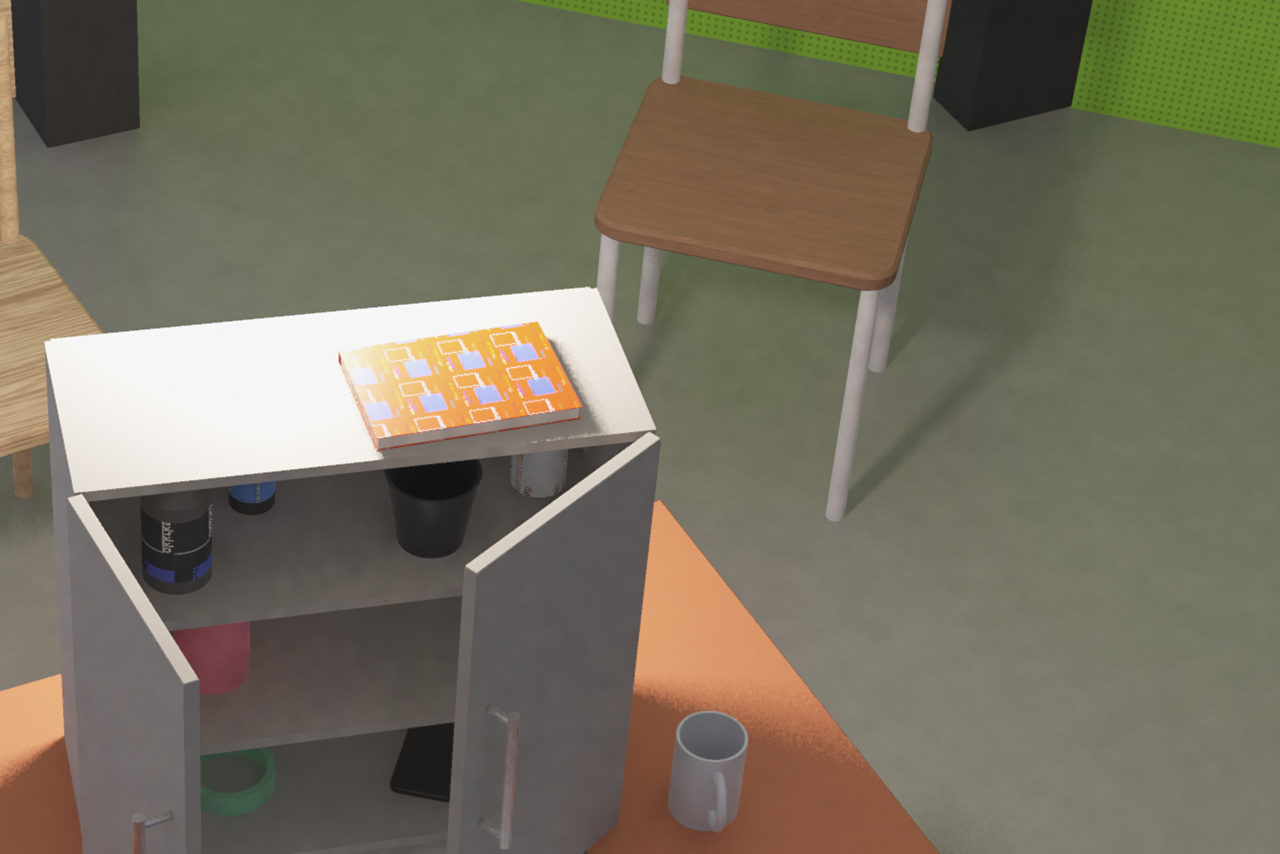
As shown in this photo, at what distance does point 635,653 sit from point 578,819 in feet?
0.621

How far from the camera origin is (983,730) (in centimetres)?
432.8

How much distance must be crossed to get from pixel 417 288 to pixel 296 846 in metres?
2.080

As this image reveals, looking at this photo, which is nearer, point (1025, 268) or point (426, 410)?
point (426, 410)

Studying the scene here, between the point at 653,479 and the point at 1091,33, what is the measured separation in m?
2.887

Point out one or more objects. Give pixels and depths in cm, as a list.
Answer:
- cup (433, 505): 282.3 cm
- book (458, 385): 279.7 cm

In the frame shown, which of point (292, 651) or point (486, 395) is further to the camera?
point (292, 651)

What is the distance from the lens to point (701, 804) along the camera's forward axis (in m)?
3.085

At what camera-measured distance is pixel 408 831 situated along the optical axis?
10.033 ft

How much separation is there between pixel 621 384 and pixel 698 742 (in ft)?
1.514

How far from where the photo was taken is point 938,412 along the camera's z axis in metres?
4.873

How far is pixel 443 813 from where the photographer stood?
10.107 ft

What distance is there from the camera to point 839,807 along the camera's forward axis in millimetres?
3149

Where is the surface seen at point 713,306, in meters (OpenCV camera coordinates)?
(0.119, -0.196, 5.040)

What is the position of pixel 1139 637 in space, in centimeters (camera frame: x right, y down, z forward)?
(72.6, 30.6, 450.4)

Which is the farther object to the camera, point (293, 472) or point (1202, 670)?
point (1202, 670)

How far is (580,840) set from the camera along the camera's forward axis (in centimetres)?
304.7

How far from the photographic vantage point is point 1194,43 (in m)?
5.453
